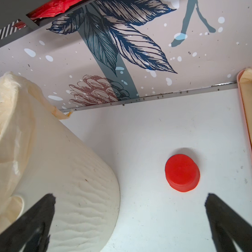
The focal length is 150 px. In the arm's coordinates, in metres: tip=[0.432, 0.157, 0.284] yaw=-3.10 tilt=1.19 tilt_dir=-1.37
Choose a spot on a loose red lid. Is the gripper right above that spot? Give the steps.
Loose red lid: at (182, 172)
Going straight down, the gripper lands at: (182, 235)
Error right in the image ≈ 0.024 m
Error up in the image ≈ 0.095 m
Image right, in the arm's axes = (cos(yaw), sin(yaw)) = (cos(-3.10), sin(-3.10)) = (-0.999, -0.042)
Image up, in the arm's axes = (-sin(yaw), cos(yaw)) = (0.042, -0.999)
Move = error right × image right + error up × image up = 0.024 × (-0.999, -0.042) + 0.095 × (0.042, -0.999) = (-0.020, -0.096) m
New position = tip + move = (0.432, 0.157) + (-0.020, -0.096) = (0.412, 0.061) m
Distance to move = √((-0.020)² + (-0.096)²) = 0.098 m
Lined up (within 0.02 m)? 0.098 ≥ 0.02, so no
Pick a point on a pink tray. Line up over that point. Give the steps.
Pink tray: at (249, 144)
Going straight down, the gripper lands at: (182, 235)
Error right in the image ≈ 0.166 m
Error up in the image ≈ 0.135 m
Image right, in the arm's axes = (cos(yaw), sin(yaw)) = (cos(-3.10), sin(-3.10)) = (-0.999, -0.042)
Image up, in the arm's axes = (-sin(yaw), cos(yaw)) = (0.042, -0.999)
Move = error right × image right + error up × image up = 0.166 × (-0.999, -0.042) + 0.135 × (0.042, -0.999) = (-0.160, -0.142) m
New position = tip + move = (0.432, 0.157) + (-0.160, -0.142) = (0.272, 0.015) m
Distance to move = √((-0.160)² + (-0.142)²) = 0.214 m
Lined up before moving (within 0.02 m)? 0.214 ≥ 0.02, so no
